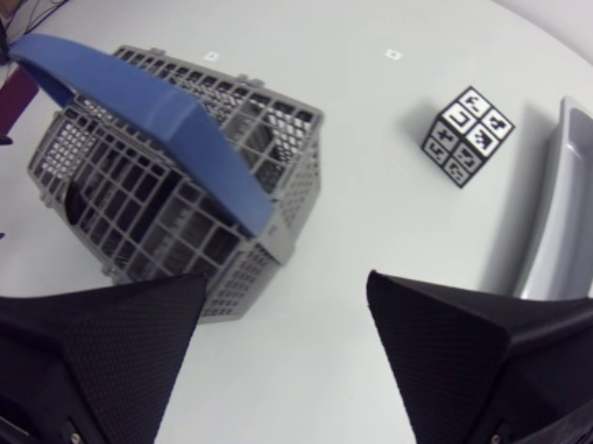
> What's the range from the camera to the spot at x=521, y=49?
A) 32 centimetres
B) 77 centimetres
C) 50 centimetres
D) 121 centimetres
A
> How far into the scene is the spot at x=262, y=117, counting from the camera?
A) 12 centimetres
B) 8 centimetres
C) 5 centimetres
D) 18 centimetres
D
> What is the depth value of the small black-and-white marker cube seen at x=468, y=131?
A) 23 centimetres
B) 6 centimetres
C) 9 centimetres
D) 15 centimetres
A
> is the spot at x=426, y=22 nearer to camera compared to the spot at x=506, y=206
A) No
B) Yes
A
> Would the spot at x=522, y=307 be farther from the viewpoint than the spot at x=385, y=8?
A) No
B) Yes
A
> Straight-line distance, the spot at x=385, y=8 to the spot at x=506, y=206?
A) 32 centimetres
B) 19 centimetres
A
